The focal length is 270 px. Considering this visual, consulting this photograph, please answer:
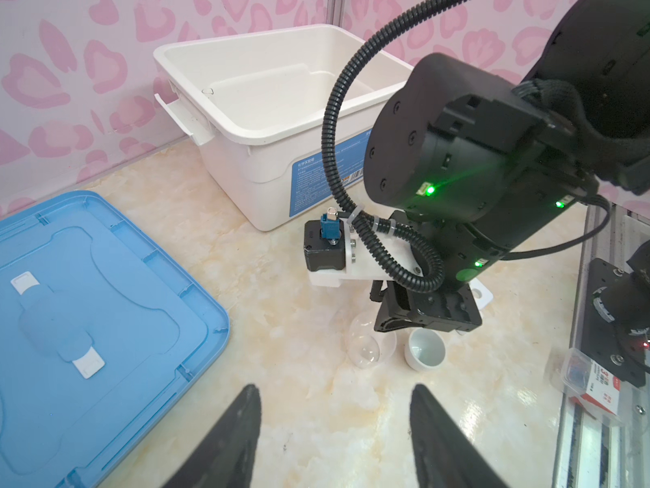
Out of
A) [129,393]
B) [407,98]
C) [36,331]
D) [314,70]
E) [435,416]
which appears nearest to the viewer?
[435,416]

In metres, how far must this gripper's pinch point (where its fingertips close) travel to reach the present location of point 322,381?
0.234

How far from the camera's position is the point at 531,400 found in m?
0.319

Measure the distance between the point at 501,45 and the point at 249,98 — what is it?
53.0cm

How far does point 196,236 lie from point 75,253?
0.144 metres

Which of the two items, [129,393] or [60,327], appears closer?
[129,393]

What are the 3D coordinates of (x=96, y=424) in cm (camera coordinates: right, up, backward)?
(-21.4, -15.8, -26.1)

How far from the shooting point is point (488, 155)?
12.7cm

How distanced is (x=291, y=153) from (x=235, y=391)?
0.839 feet

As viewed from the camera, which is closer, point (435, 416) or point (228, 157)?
point (435, 416)

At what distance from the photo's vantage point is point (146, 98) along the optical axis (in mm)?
483

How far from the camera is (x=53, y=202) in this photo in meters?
0.396

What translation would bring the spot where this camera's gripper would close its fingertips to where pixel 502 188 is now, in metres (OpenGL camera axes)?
(0.089, 0.077, -0.042)

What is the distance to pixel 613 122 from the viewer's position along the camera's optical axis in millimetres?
117

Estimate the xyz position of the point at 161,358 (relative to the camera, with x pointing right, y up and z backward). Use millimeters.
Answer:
(-176, -115, -300)

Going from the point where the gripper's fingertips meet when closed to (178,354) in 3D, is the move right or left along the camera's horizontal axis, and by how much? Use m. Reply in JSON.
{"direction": "left", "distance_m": 0.162}

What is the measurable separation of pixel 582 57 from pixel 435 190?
91 mm

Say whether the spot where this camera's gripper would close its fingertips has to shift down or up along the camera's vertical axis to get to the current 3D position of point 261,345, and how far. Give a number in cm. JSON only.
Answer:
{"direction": "down", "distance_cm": 6.1}

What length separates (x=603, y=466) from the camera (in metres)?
0.287

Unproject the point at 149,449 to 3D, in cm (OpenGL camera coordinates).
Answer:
(-16.4, -17.9, -25.9)

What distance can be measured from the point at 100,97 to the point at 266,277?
14.75 inches

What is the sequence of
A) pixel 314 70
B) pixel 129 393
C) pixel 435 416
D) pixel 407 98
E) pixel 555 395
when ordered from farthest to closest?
1. pixel 314 70
2. pixel 555 395
3. pixel 129 393
4. pixel 407 98
5. pixel 435 416

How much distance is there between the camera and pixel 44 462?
24.3 cm

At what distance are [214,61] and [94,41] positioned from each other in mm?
166

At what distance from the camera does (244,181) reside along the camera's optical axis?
34.9 centimetres

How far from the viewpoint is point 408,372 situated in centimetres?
32.4
